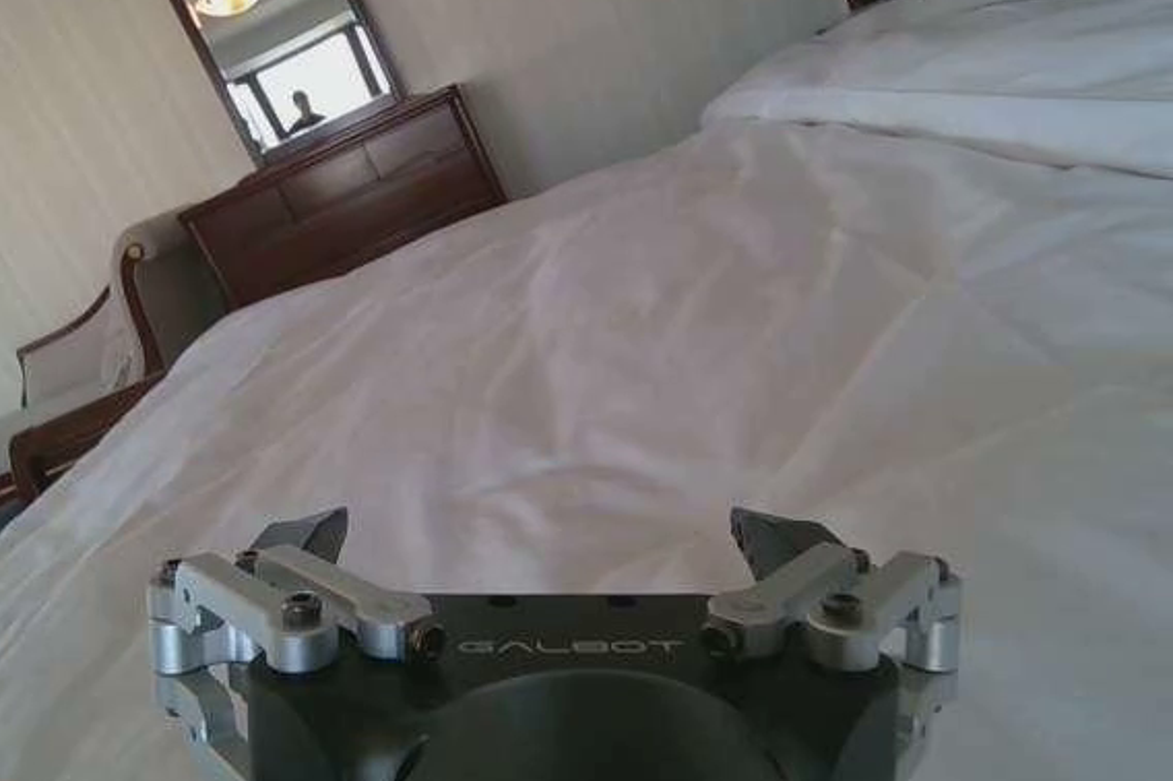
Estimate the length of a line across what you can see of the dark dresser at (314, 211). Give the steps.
True size ≈ 112.1 cm
Edges: (207, 259), (477, 140)
Size in the image = sqrt((477 - 207)^2 + (259 - 140)^2) = 295 px
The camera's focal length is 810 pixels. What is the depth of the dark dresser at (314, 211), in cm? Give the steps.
Depth = focal length * true size / size in the image = 810 * 112.1 / 295 = 307.8 cm
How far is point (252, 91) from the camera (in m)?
3.315
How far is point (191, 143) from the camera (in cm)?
341.4
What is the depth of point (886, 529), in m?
0.316
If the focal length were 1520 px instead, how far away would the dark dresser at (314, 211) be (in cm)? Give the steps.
Depth = focal length * true size / size in the image = 1520 * 112.1 / 295 = 577.6 cm
